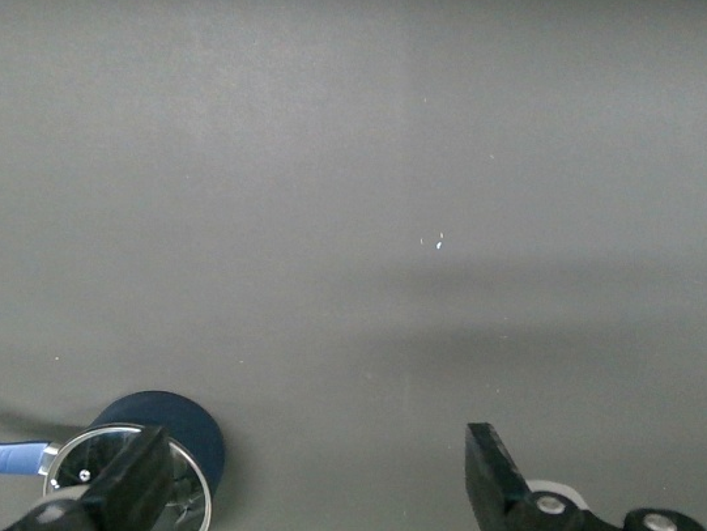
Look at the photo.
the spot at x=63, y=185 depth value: 52.3 cm
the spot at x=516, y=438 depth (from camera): 58.6 cm
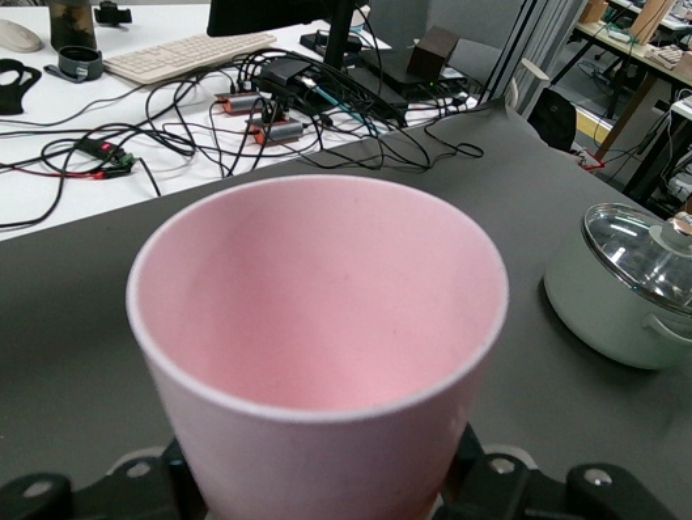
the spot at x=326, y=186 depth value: 12.4 cm
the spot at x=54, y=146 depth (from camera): 78.4 cm
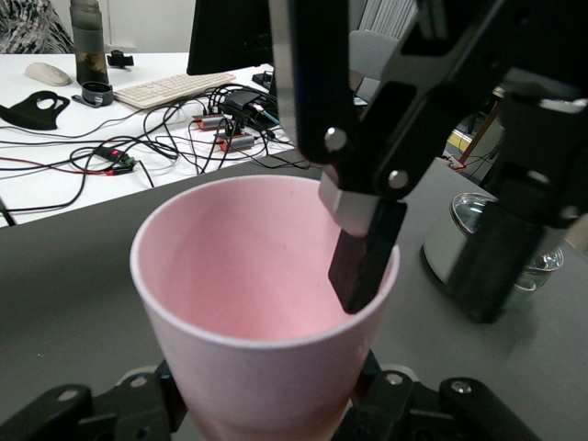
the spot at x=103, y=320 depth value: 50.9 cm
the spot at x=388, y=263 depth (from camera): 10.5 cm
